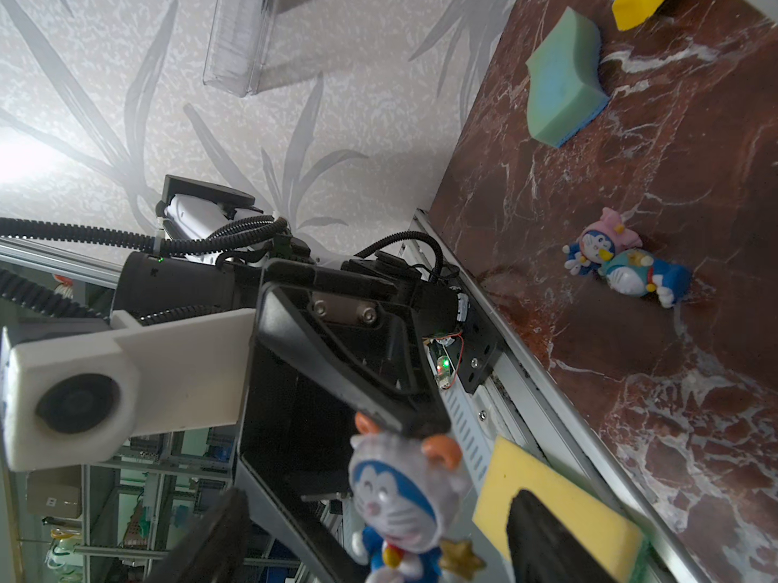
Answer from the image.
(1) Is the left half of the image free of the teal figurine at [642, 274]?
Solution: yes
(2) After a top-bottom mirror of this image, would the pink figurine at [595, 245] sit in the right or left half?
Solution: right
